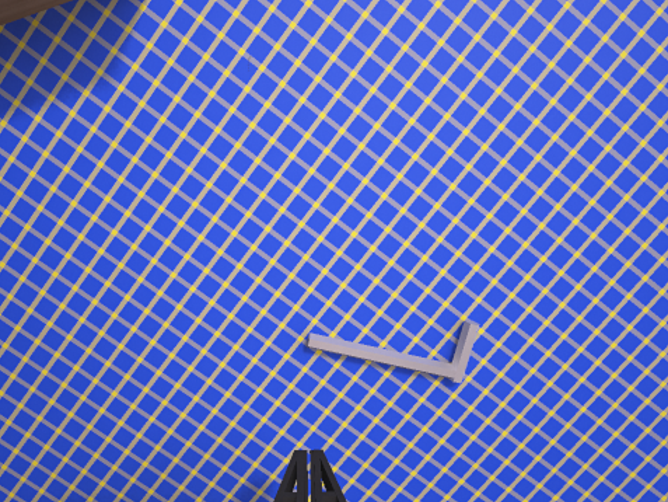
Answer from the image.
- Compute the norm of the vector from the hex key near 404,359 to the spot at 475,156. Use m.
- 0.077 m
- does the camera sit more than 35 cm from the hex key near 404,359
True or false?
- False
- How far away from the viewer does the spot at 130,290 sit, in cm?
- 17.2 cm
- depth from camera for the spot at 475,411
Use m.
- 0.191 m
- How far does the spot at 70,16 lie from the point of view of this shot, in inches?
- 6.0 in
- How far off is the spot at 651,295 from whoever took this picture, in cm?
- 18.7 cm
